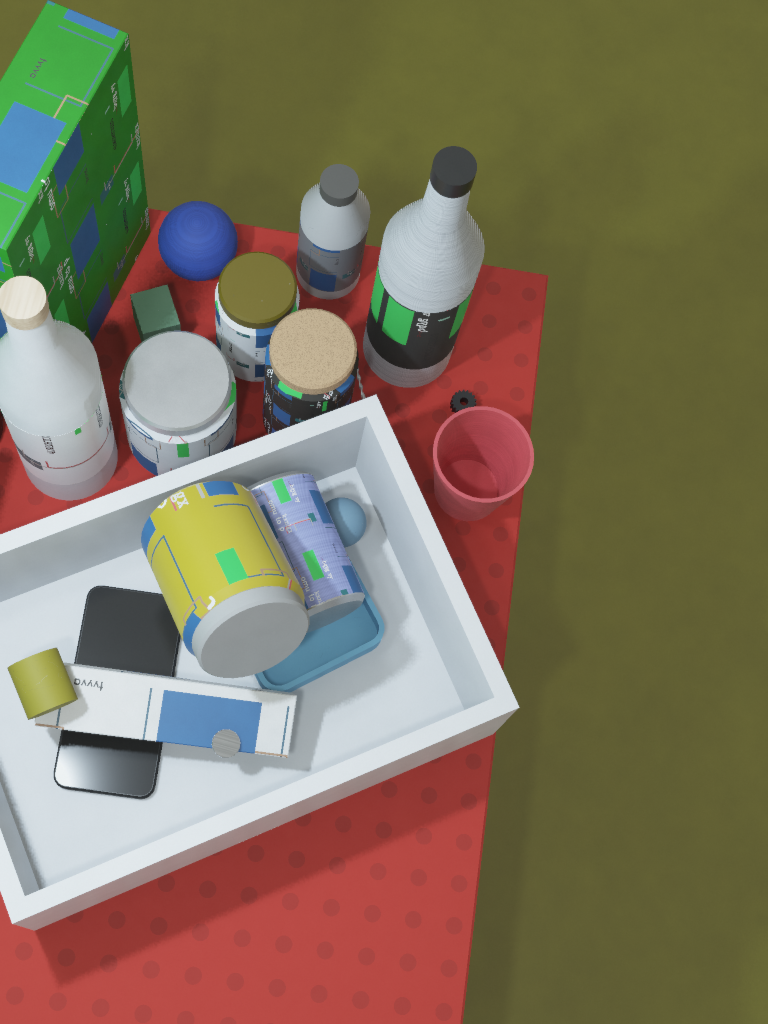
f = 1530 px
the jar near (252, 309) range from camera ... 46.3 inches
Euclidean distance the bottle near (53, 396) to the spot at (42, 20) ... 10.1 inches
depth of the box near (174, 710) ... 44.7 inches
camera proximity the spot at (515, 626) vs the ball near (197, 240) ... the ball near (197, 240)
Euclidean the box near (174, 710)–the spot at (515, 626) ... 33.5 inches
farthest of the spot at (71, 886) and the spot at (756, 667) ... the spot at (756, 667)
